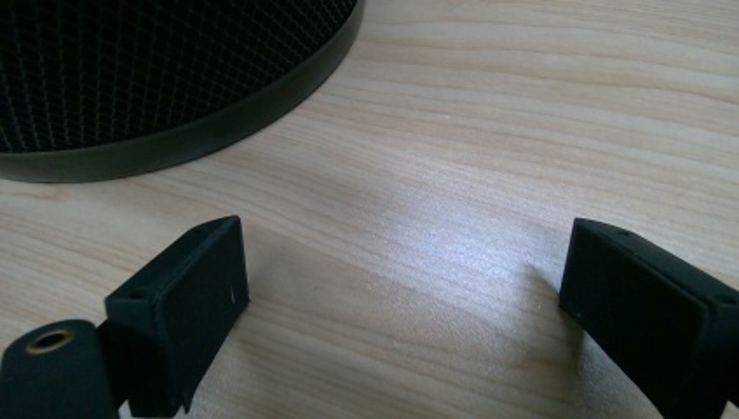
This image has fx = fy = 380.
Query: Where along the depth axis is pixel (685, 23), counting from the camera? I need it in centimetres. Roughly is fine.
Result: Around 15 cm
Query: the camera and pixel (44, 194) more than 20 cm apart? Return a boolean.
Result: False
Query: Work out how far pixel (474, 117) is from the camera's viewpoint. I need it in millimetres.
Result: Around 128 mm
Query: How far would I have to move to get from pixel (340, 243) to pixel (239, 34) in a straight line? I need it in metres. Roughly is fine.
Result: Around 0.06 m
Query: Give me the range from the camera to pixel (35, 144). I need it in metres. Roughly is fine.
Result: Around 0.10 m
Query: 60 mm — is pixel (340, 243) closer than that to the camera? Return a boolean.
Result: False
